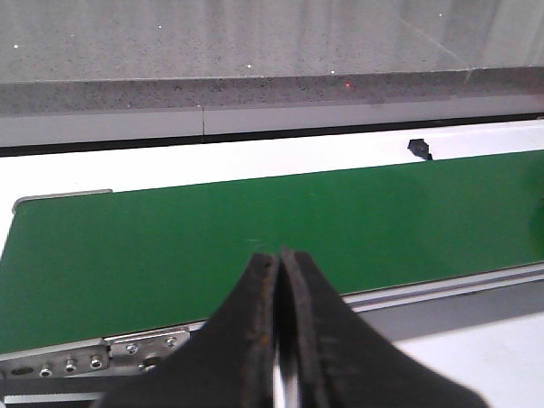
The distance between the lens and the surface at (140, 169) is 55 cm.
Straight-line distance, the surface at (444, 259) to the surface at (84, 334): 27 cm.
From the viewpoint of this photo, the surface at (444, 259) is 37 cm away.
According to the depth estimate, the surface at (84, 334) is 29 cm from the camera.
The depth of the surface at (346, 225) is 39 cm.
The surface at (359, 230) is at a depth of 39 cm.
